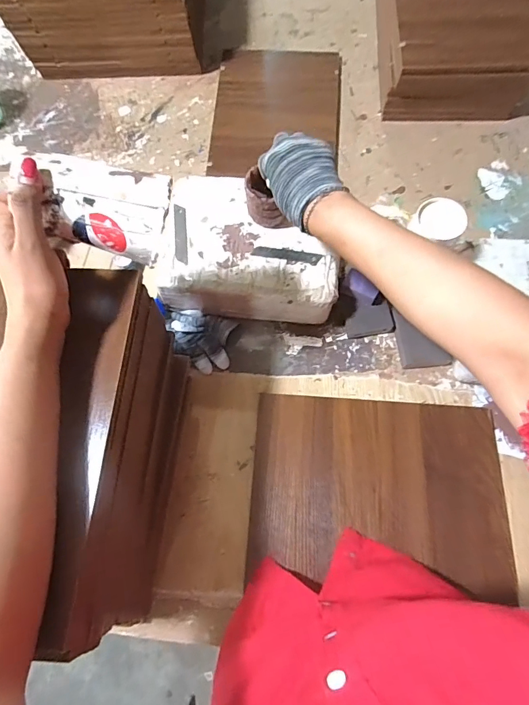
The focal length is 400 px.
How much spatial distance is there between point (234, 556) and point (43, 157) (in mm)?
490

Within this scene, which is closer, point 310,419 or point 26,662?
point 26,662

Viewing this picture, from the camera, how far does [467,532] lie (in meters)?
0.51

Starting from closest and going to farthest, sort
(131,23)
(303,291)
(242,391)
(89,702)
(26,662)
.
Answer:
(26,662) < (303,291) < (242,391) < (131,23) < (89,702)

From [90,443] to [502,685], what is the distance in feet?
1.02

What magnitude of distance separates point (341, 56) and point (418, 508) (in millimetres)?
861

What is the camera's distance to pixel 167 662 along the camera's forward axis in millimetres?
1243

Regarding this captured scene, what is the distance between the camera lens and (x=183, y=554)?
521 millimetres

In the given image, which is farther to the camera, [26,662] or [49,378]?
[49,378]

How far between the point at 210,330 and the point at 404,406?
0.31 m

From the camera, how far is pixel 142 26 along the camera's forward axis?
2.364ft

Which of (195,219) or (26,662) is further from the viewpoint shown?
(195,219)

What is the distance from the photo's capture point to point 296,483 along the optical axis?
1.775ft

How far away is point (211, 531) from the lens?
53.3cm

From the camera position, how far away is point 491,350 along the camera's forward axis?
12.05 inches

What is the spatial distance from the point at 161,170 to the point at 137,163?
4.9 cm

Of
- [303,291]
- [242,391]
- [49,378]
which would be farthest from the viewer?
[242,391]

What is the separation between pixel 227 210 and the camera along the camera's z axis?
1.969 feet

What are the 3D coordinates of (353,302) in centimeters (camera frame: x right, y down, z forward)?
(14.1, -7.9, 62.8)

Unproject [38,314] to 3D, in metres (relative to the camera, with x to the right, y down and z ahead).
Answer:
(-0.184, -0.031, 0.325)

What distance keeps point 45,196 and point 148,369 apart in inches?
7.28

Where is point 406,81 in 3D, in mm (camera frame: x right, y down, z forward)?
(245, -468, 687)

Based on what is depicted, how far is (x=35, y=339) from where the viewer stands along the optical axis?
1.048 feet
